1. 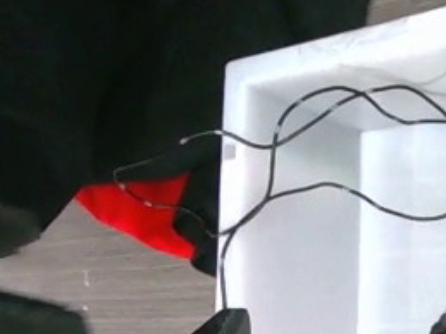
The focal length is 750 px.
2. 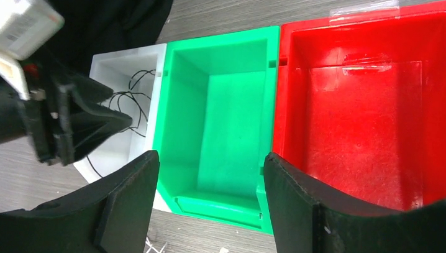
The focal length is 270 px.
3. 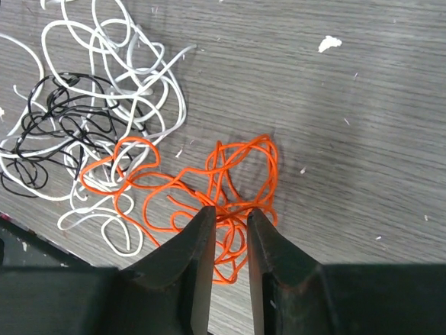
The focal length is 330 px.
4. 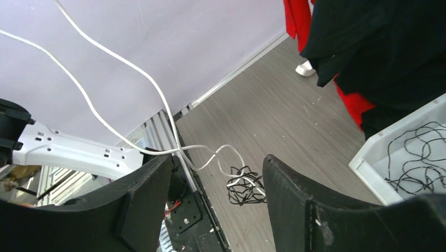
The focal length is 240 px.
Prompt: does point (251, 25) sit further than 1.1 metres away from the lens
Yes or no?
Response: no

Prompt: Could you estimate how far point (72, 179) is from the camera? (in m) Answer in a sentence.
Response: I'd say 0.808 metres.

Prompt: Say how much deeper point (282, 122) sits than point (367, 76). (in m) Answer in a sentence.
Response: My estimate is 0.185 metres.

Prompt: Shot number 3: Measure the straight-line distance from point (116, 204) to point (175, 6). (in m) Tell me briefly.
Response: Looks like 0.130 metres.

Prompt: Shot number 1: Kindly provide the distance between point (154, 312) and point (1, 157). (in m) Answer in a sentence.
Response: The distance is about 0.148 metres.

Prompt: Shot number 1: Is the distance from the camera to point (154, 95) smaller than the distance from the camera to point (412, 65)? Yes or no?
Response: no

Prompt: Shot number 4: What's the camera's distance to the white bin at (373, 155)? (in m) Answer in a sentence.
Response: Its depth is about 0.383 metres.

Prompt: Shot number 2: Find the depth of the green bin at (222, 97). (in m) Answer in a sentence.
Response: I'd say 0.328 metres.

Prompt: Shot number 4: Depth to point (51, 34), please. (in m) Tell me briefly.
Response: 0.537 metres, roughly.

